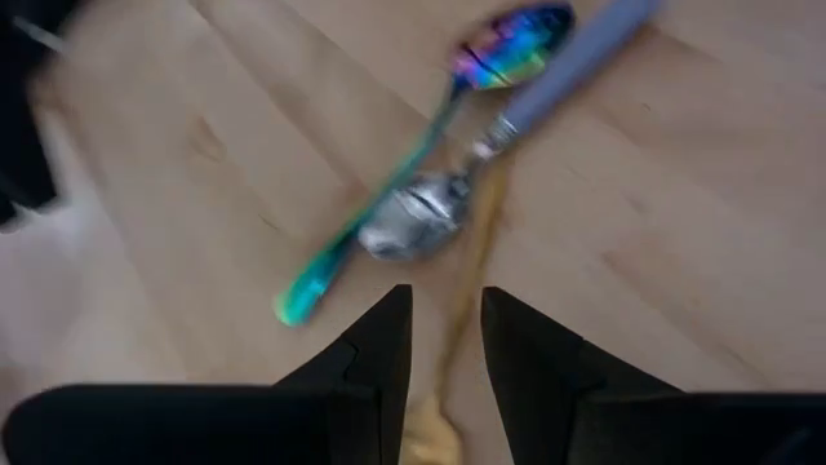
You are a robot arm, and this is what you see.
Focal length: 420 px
Does reaching the iridescent spoon at pixel (x=509, y=47) mean moving the hand left or right?
Answer: right
Compute the up-down displacement of the iridescent spoon at pixel (x=509, y=47) from the gripper's pointing axis in the gripper's frame. [inches] Count down as positive.
Answer: -2.8
How far must I push the gripper forward so the fingertips line up with the iridescent spoon at pixel (x=509, y=47)? [inches]
Answer: 4.3
Estimate the distance between the fingertips and the silver spoon at pixel (x=413, y=226). [inches]
Answer: 3.0
